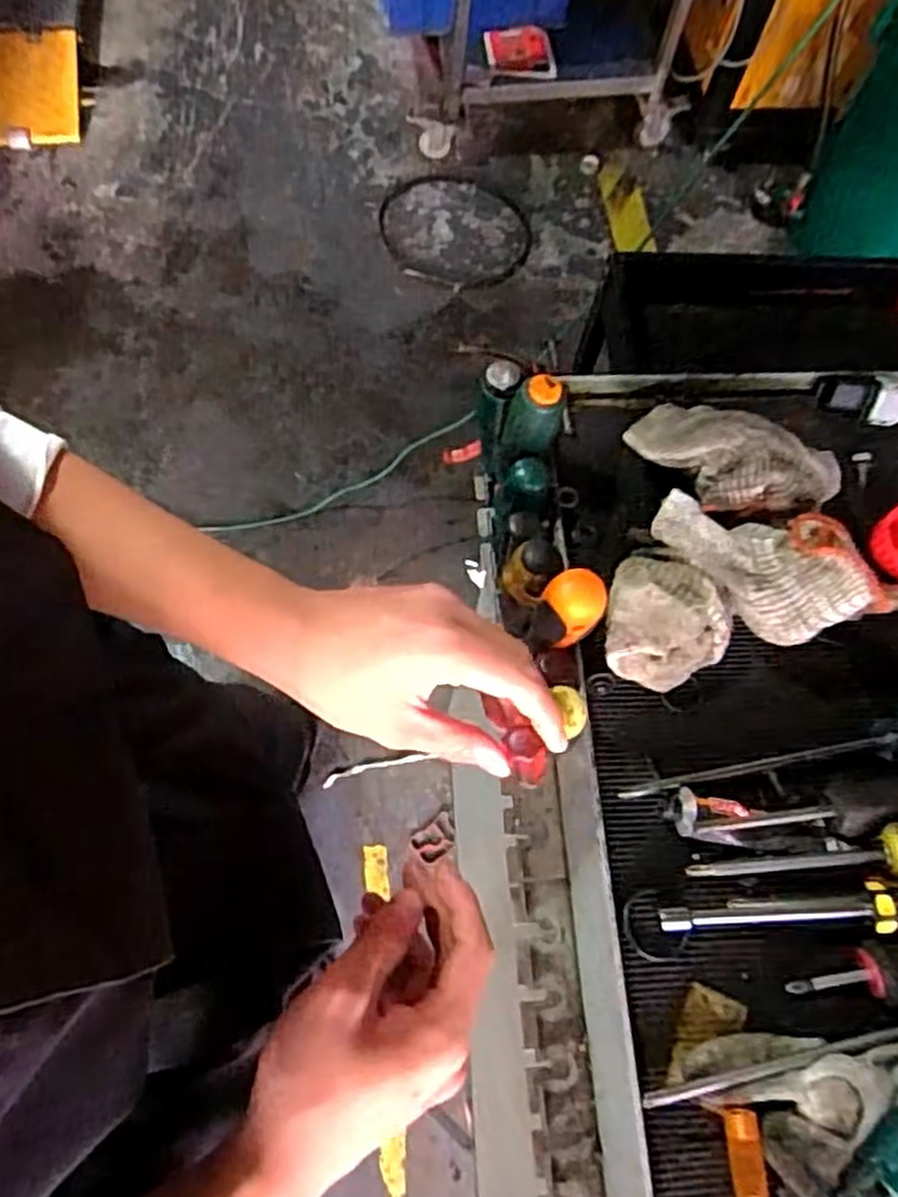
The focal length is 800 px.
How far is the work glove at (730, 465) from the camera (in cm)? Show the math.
Edge pixels: (631, 450), (839, 465)
Actual span ≈ 11.8 cm
Span in the image = √((839 - 631)² + (465 - 450)²) = 209 px
Distance from the camera = focal length × actual span / span in the image = 800 × 11.8 / 209 = 45.2 cm
